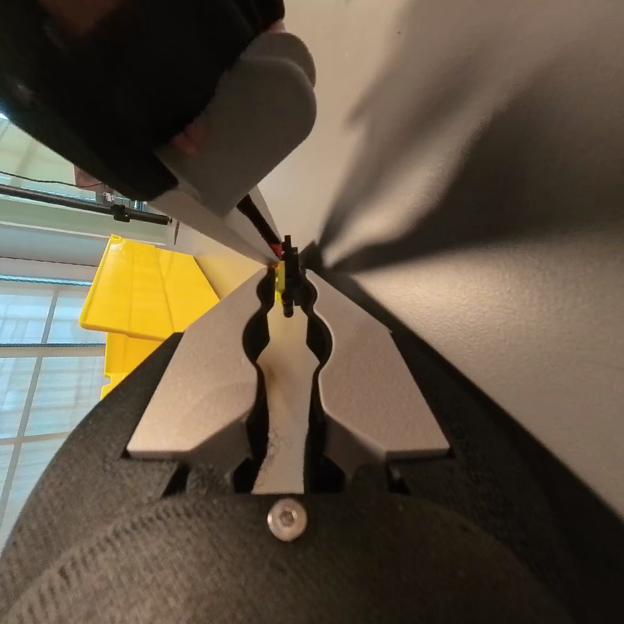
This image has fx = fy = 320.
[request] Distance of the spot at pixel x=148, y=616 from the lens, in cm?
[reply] 4.0cm.
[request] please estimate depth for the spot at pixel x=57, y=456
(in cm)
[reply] 6.1cm.
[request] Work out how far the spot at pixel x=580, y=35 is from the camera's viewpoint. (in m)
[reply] 0.068m.
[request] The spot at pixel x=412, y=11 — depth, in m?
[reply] 0.107m.
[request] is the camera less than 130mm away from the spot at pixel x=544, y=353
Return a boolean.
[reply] True
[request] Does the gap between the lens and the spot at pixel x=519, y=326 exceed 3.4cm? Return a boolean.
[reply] True
